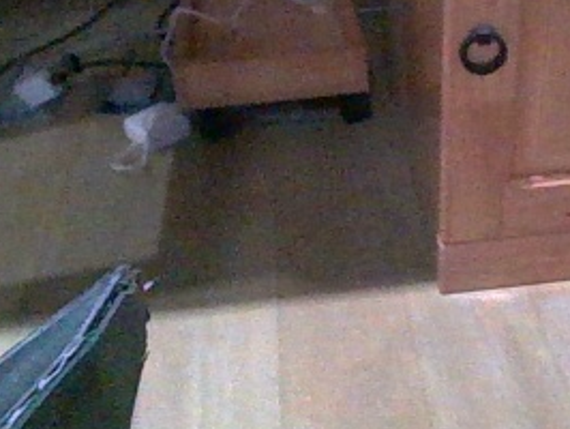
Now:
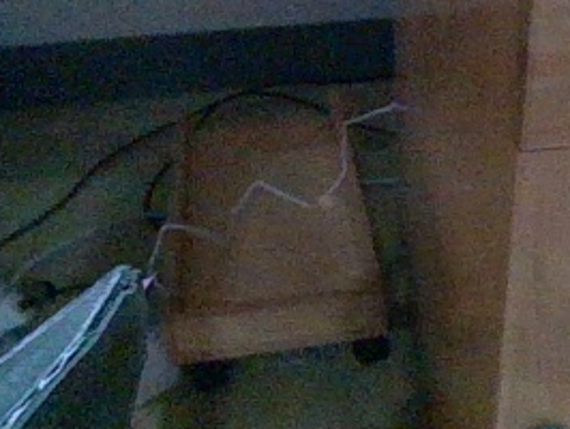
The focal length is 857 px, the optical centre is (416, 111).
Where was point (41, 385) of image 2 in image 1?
on the gripper
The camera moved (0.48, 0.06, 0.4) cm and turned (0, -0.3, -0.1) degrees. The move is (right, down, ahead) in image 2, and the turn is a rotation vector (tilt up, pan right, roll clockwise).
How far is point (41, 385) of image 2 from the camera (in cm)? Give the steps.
In image 1: it moves with the camera, so can't triangulate
Depth: about 7.8 cm
